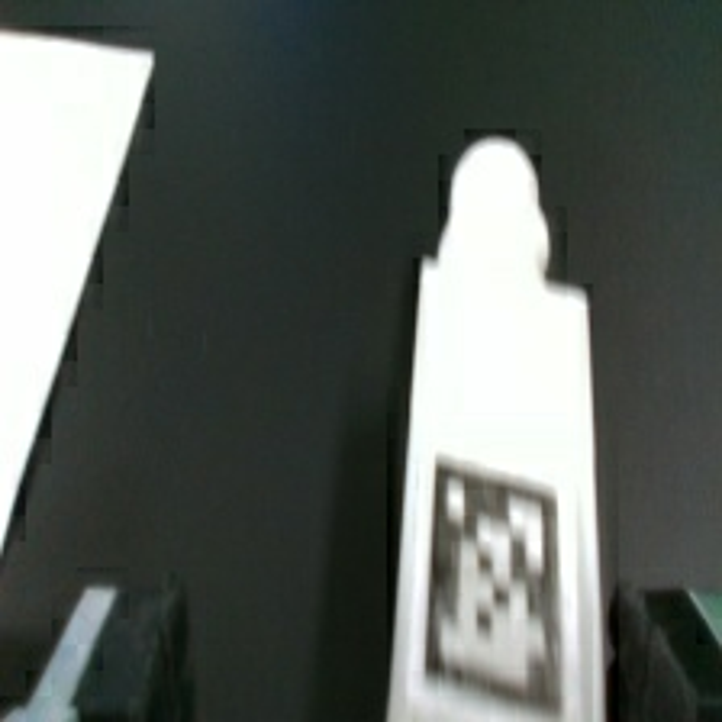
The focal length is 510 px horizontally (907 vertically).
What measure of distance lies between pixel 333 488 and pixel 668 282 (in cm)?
9.3

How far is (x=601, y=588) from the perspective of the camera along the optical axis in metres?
0.11

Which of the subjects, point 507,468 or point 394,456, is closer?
point 507,468

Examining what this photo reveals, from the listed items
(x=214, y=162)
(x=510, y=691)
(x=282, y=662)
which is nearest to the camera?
(x=510, y=691)

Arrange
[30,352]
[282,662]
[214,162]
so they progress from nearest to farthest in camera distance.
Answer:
[282,662] → [30,352] → [214,162]

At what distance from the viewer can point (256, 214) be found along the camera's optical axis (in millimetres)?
144

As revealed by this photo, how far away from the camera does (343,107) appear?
157 millimetres

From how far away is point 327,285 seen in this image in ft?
0.44

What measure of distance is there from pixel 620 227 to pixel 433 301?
0.244ft

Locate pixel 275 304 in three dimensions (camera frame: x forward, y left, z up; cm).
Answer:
(13.4, 2.4, 0.7)

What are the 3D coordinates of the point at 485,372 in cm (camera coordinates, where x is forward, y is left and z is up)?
(8.9, -2.1, -0.2)

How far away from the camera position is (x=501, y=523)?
8.0 centimetres

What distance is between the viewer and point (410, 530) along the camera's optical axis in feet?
0.27

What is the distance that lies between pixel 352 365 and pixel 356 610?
0.115 ft

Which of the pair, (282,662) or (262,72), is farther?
(262,72)

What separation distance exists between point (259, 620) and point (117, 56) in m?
0.12

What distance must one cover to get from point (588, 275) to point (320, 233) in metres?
0.07

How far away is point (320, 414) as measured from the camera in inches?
4.84

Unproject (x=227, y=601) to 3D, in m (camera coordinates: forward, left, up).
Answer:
(0.109, 0.030, -0.030)

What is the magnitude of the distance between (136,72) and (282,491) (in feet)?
0.33

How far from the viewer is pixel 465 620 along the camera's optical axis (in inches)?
2.94

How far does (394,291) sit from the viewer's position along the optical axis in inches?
5.28

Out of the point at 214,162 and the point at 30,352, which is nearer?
the point at 30,352
